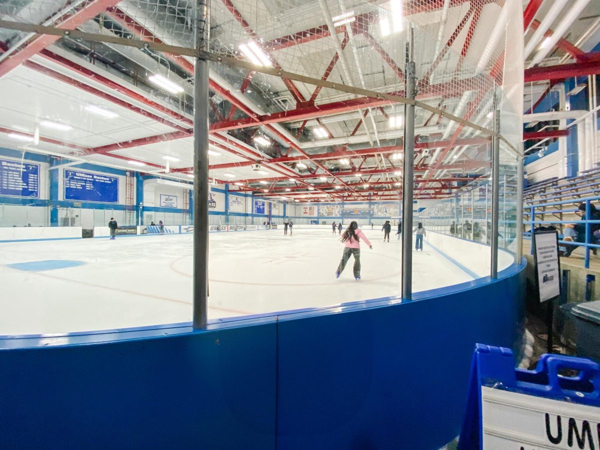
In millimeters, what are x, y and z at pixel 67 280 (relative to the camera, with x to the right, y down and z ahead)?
(-4187, 996, 4305)

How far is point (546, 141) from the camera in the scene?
11.8 meters

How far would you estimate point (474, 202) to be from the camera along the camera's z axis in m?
6.39

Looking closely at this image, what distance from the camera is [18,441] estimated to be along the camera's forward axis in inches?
36.4

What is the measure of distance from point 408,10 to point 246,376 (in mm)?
3033

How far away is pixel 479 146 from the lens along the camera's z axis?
136 inches

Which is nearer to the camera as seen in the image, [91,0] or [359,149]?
[91,0]

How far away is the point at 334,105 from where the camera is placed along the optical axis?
19.2ft

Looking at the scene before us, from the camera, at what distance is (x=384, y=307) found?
4.58 ft

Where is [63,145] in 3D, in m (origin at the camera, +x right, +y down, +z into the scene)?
(-7.78, -2.60, 7.84)

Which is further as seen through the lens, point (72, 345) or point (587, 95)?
point (587, 95)

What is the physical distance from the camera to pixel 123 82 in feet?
17.3

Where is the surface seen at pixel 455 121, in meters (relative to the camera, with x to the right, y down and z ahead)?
(1.23, -0.82, 1.88)

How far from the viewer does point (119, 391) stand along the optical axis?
0.99 metres

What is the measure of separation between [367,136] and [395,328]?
7.54m

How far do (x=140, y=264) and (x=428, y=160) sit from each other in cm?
1020

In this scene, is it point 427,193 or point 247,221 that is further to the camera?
point 247,221

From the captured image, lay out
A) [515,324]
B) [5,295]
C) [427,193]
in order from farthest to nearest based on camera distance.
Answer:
[427,193]
[5,295]
[515,324]

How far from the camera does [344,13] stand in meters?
2.02

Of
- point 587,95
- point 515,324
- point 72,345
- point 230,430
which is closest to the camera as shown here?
point 72,345

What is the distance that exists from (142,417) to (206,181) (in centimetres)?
106

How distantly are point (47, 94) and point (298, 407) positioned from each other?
8.60 m

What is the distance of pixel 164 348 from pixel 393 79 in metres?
2.24
